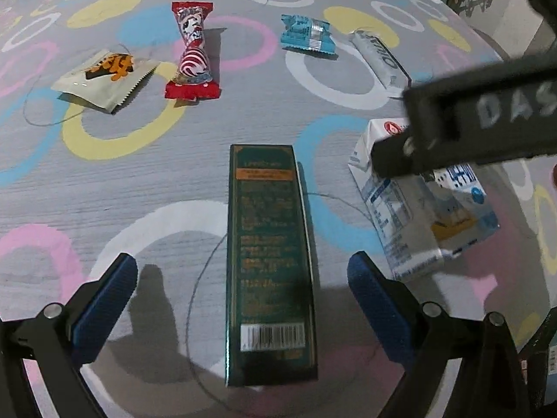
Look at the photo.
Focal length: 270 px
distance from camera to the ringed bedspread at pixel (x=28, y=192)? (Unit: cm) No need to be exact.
13 centimeters.
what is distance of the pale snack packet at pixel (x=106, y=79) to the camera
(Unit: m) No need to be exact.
0.17 meters.
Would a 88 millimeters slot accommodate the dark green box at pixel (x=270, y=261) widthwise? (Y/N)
Y.
